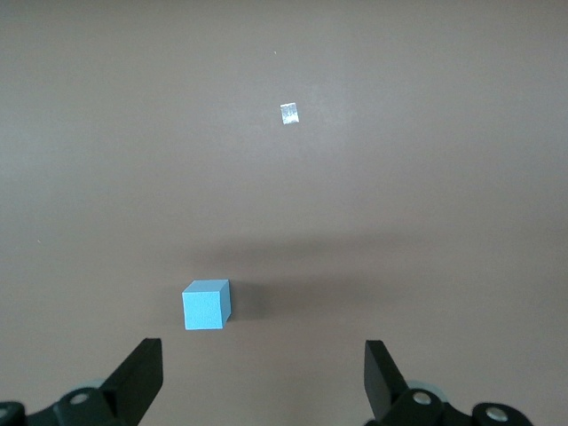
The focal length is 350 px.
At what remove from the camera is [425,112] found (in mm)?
524

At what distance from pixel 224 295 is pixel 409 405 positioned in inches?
18.78

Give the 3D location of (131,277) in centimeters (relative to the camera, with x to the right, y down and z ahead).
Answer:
(-26.7, 10.4, 58.9)

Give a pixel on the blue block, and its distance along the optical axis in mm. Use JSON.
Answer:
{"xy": [204, 309], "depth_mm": 520}

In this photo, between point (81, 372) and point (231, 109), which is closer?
point (231, 109)

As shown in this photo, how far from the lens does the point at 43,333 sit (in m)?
0.613

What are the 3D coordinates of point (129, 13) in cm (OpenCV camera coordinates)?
(-24.2, -31.2, 52.3)

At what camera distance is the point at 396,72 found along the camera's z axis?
51.8 centimetres

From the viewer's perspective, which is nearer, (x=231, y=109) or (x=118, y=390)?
(x=118, y=390)

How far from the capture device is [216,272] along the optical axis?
0.581m

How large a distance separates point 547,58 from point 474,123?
13.5 centimetres

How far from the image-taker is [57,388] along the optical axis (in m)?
0.626

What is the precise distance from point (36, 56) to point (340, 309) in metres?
0.637

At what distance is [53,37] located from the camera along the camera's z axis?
21.04 inches

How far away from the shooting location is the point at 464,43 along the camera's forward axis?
507 millimetres

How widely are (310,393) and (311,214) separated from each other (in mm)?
320

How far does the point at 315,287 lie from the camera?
575mm
